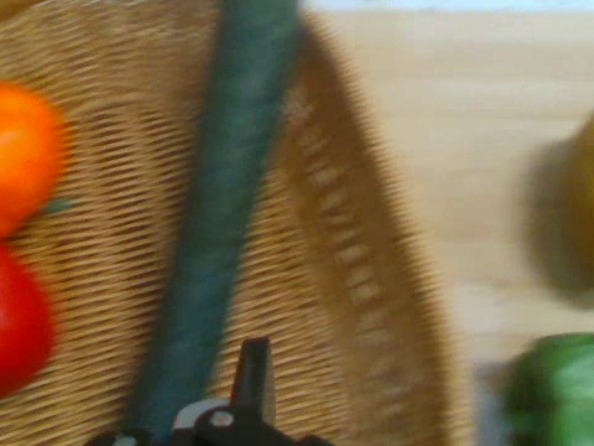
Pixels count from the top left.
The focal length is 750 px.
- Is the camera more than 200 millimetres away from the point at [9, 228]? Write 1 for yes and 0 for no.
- 1
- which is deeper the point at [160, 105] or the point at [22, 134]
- the point at [160, 105]
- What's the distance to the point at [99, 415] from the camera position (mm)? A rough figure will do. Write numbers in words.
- three hundred fifty-seven millimetres
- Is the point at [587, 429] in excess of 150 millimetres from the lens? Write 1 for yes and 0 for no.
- 1
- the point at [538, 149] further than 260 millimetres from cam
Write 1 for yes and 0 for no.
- 1
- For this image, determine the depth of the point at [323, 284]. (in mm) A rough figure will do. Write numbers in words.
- three hundred sixty-nine millimetres
